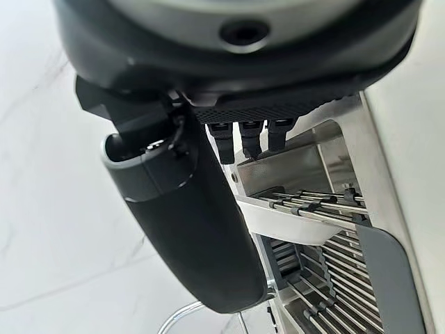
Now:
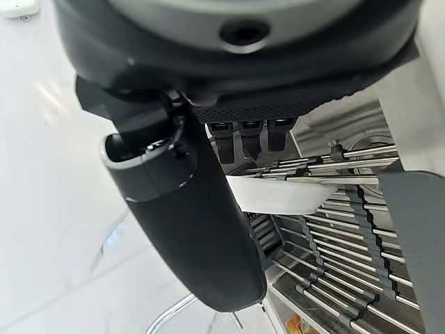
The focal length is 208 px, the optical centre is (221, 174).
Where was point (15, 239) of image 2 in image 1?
[82, 219]
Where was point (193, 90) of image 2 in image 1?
on the gripper
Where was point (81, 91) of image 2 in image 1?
on the gripper
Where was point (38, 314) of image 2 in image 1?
[86, 283]
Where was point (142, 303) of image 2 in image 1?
[166, 294]
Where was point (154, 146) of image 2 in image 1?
on the gripper
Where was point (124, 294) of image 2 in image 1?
[153, 282]
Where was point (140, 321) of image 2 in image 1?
[162, 310]
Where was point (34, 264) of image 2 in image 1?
[91, 242]
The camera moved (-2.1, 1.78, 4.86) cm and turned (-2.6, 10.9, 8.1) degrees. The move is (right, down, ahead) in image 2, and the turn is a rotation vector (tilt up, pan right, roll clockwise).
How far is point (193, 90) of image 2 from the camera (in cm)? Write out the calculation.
In image 1: it moves with the camera, so can't triangulate
Depth by eye ≈ 5.0 cm
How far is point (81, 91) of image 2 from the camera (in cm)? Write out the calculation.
In image 1: it moves with the camera, so can't triangulate
Depth by eye ≈ 4.7 cm
